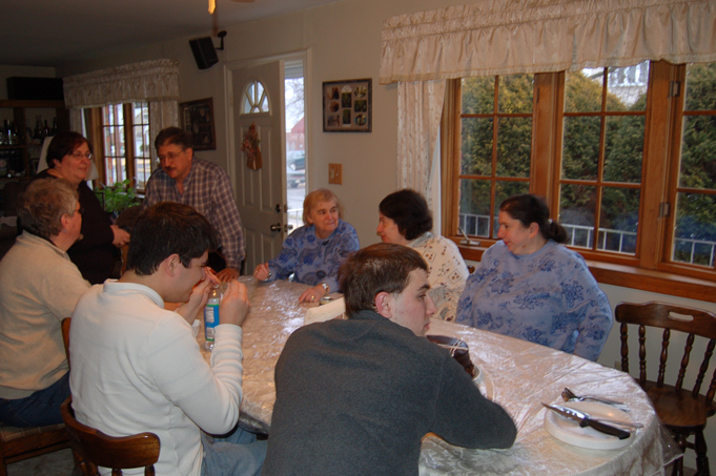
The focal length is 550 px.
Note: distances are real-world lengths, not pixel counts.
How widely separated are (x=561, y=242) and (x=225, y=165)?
11.2ft

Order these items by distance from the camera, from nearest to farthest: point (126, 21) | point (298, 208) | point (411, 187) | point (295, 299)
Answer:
1. point (295, 299)
2. point (411, 187)
3. point (126, 21)
4. point (298, 208)

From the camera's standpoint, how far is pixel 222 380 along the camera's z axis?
1.40 m

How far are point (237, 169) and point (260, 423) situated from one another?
3656mm

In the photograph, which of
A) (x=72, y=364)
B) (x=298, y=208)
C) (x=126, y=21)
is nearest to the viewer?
(x=72, y=364)

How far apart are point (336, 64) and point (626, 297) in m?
2.48

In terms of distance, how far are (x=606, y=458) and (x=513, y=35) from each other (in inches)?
91.5

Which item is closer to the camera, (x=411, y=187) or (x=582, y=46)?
(x=582, y=46)

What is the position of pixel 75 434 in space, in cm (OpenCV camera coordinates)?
(-65, 45, 125)

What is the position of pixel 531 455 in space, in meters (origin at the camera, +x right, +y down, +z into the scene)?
(0.42, 0.53, 1.34)

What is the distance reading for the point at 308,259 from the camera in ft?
9.88

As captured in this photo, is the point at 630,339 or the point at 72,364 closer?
the point at 72,364

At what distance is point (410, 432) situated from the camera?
1.08 meters

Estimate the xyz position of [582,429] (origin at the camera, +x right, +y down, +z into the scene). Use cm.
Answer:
(57, 48, 140)

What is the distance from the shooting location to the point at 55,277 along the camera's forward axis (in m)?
1.90

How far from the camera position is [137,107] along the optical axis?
6381 mm

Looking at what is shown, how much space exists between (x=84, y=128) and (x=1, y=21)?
275cm

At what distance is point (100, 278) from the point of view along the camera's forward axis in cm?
319

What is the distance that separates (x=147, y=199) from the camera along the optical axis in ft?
12.0

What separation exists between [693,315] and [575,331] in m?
0.48

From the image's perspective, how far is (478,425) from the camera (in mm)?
1205

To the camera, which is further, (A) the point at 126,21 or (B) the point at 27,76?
(B) the point at 27,76

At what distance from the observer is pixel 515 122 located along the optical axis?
3.30 metres
